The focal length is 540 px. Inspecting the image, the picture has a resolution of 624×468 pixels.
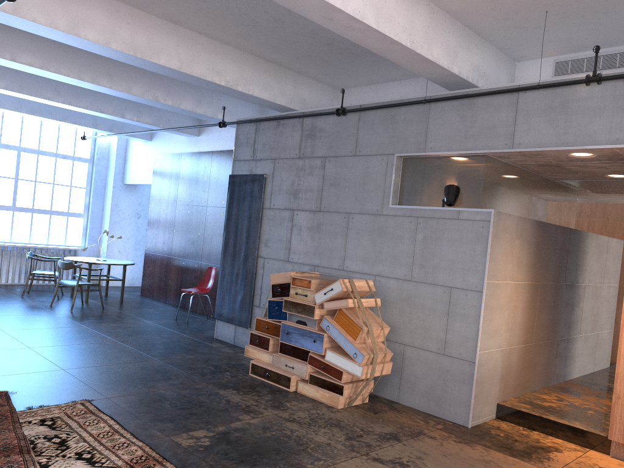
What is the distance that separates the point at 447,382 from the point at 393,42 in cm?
331

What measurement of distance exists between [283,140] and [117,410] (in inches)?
163

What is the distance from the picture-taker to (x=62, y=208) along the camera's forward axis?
12591 millimetres

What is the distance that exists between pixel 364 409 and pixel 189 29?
473cm

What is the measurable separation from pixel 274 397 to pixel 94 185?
949 centimetres

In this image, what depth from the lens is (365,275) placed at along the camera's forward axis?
248 inches

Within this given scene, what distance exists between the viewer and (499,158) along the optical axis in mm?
5614

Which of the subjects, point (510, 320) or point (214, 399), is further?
point (510, 320)

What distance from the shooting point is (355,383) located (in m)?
5.54

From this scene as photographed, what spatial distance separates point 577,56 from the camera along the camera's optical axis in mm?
5810

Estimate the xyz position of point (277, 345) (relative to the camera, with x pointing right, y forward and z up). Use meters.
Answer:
(-0.68, 6.43, -1.18)

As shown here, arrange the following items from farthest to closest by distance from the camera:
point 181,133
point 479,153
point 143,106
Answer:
point 181,133, point 143,106, point 479,153

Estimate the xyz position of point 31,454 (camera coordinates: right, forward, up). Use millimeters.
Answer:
(-2053, 3652, -1415)

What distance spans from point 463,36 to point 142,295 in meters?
9.19

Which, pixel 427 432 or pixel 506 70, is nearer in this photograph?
pixel 427 432

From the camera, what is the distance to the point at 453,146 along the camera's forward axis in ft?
18.3

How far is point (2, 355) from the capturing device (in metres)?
6.09

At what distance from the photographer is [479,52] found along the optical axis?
224 inches

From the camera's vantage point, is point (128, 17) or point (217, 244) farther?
point (217, 244)

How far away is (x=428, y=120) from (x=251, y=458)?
3.81 m

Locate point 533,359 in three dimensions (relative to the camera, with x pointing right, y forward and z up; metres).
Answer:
(2.30, 6.26, -1.32)

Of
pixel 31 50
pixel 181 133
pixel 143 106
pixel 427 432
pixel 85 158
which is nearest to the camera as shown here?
pixel 427 432

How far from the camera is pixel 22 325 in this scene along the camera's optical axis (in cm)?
772
